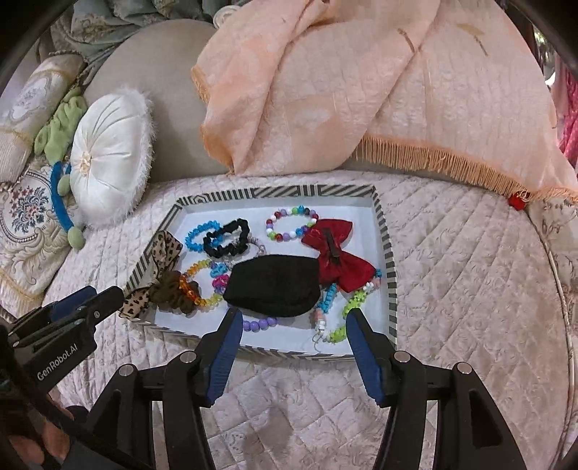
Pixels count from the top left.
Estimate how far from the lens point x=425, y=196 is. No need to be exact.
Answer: 31 centimetres
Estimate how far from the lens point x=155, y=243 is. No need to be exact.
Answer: 26 centimetres
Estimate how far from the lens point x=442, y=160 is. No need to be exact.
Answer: 30 centimetres
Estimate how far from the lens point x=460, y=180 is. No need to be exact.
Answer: 32 centimetres
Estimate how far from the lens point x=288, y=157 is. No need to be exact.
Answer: 38 centimetres
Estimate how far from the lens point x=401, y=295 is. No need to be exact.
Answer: 22 centimetres
